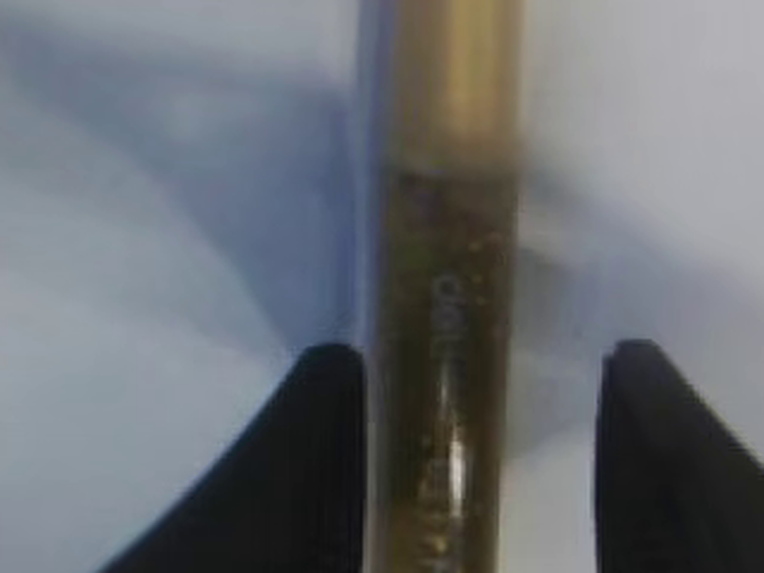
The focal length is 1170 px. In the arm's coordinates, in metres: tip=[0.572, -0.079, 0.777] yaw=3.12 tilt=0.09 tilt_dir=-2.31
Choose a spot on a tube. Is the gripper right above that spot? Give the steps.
Tube: at (450, 201)
Going straight down, the gripper lands at: (484, 425)
Gap right in the image ~ -0.004 m
Gap up in the image ~ 0.024 m
Image right, in the arm's axes = (cos(yaw), sin(yaw)) = (cos(3.12), sin(3.12)) = (-1.000, 0.022)
Image up, in the arm's axes = (-sin(yaw), cos(yaw)) = (-0.022, -1.000)
Move = gap right * image right + gap up * image up = -0.004 * (-1.000, 0.022) + 0.024 * (-0.022, -1.000) = (0.003, -0.024) m
Goal = tip + move = (0.572, -0.079) + (0.003, -0.024) = (0.575, -0.103) m
Distance to move = sqrt(0.003**2 + (-0.024)**2) = 0.024 m
Lined up (within 0.02 m)? 0.024 >= 0.02, so no
